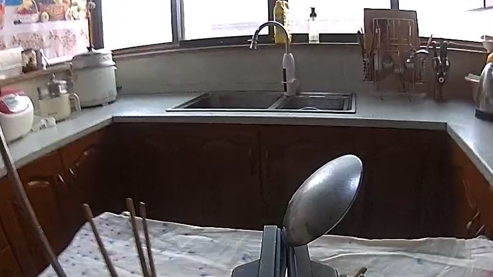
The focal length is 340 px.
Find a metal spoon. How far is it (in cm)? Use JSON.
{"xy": [322, 201], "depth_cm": 10.6}
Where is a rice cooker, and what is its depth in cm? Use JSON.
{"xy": [94, 69], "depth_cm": 159.7}
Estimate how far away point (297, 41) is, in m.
1.780
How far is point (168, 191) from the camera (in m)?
1.489
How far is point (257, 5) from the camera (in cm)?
186.2
